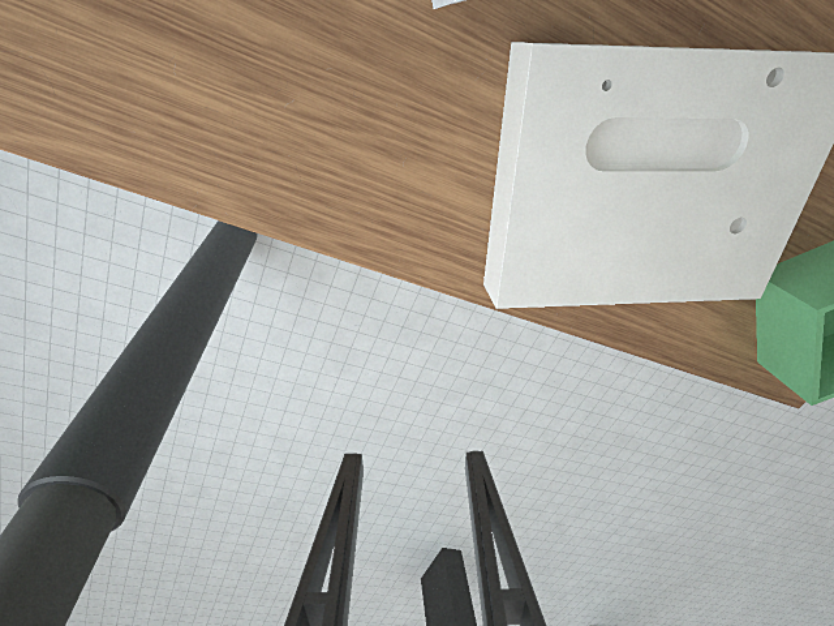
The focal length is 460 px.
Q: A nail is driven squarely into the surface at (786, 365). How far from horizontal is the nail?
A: ~0 deg
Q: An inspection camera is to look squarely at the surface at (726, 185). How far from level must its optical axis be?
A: ~90 deg
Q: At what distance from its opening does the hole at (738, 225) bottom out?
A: ~0.5 cm
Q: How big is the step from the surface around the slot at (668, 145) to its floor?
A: ~0.6 cm
